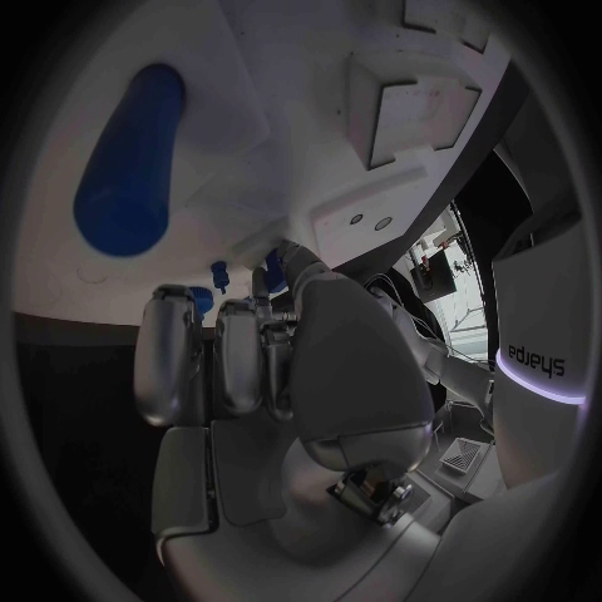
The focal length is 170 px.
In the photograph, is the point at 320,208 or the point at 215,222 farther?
the point at 320,208

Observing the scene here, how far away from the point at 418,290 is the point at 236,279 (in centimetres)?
190.6

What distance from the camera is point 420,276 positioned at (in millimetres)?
1441

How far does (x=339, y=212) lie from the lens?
0.13m

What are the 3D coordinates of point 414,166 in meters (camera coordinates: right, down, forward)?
(0.097, -0.089, 0.103)

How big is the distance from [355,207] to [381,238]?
0.398ft

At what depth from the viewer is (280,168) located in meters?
0.08

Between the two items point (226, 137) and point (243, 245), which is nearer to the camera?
point (226, 137)

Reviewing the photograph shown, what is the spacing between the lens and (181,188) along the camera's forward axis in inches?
1.98

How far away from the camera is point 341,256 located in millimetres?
229

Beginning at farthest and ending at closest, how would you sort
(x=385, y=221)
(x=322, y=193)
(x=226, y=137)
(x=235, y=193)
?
(x=385, y=221)
(x=322, y=193)
(x=235, y=193)
(x=226, y=137)

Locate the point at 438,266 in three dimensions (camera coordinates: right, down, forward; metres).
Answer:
(1.335, -0.252, 1.254)

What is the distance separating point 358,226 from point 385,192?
45mm

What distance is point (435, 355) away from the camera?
416 millimetres

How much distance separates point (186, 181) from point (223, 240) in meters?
0.06

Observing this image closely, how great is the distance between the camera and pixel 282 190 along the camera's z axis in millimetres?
94

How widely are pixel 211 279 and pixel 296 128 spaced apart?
0.427 ft

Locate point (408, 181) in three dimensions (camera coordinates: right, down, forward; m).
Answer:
(0.094, -0.081, 0.111)

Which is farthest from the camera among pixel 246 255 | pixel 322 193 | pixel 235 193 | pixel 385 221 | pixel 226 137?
pixel 385 221

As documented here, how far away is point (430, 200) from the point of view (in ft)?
0.61

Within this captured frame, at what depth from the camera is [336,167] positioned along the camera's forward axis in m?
0.09

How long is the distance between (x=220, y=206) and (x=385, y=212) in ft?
0.49

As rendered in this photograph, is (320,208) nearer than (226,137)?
No
